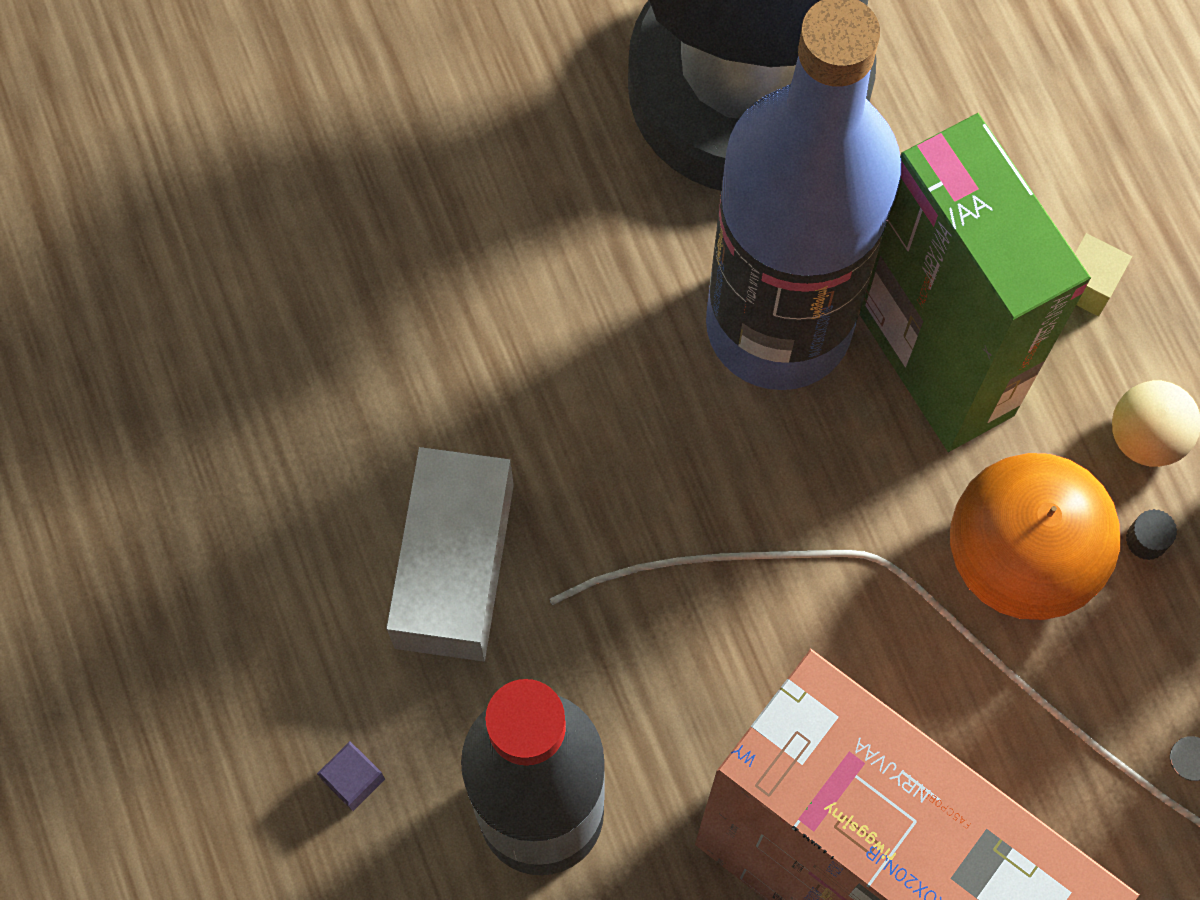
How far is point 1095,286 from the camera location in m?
1.093

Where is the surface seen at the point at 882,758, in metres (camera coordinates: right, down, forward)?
(0.109, 0.119, 0.836)

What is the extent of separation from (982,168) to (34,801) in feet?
1.754

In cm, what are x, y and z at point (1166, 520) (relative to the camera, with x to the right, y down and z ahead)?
(27.8, 3.5, 106.3)

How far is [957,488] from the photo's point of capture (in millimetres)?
1087

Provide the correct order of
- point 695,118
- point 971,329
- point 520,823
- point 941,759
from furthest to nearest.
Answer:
point 695,118, point 971,329, point 520,823, point 941,759

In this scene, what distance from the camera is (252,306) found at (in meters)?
1.118

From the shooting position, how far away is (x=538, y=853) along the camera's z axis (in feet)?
3.128

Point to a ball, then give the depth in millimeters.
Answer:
[1156, 423], 1054 millimeters

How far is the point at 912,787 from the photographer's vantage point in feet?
2.732

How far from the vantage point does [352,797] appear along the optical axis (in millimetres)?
1017

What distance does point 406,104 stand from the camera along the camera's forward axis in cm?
115.4

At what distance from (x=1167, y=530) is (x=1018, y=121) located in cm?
23.9

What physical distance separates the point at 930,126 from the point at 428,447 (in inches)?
12.52

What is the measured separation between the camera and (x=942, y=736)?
1047mm

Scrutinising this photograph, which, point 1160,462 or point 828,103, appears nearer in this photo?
point 828,103

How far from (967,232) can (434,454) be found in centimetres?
28.2

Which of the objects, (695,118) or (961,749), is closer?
(961,749)
